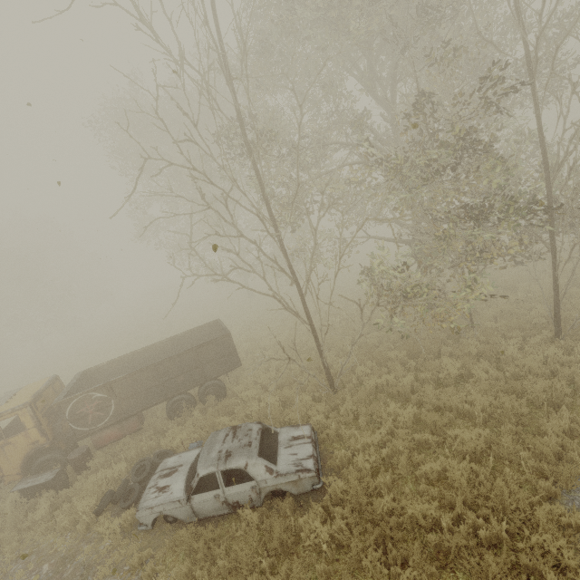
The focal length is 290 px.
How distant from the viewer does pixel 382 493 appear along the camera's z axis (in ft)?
20.0

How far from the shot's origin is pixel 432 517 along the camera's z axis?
5.18 meters

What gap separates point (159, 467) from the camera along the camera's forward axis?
25.2 feet

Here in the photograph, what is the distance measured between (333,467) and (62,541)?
7010mm

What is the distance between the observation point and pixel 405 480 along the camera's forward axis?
20.5ft

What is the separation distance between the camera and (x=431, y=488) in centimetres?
577

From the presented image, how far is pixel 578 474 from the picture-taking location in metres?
5.36

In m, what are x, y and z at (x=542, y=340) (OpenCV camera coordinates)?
(8.04, 1.60, 9.23)

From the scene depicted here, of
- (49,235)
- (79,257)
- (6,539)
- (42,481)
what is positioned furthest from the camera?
(79,257)

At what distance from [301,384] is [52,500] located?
8.10 meters

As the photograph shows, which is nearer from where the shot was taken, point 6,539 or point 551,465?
point 551,465

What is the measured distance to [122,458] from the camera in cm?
935

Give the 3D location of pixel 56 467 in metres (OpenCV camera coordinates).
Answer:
(-7.56, 5.74, 9.40)

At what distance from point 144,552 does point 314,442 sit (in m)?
4.38

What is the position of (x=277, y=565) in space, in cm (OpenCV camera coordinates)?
(-22, 496, 521)

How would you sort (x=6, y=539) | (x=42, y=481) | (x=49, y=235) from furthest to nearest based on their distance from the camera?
(x=49, y=235) → (x=42, y=481) → (x=6, y=539)

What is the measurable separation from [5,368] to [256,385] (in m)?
31.2

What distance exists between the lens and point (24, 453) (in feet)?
29.9

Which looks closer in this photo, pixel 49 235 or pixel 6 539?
pixel 6 539

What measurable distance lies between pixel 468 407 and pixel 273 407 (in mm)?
5377

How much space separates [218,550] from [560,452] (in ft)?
22.7

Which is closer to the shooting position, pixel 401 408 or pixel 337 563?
pixel 337 563

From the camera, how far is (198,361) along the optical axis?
10.8 m
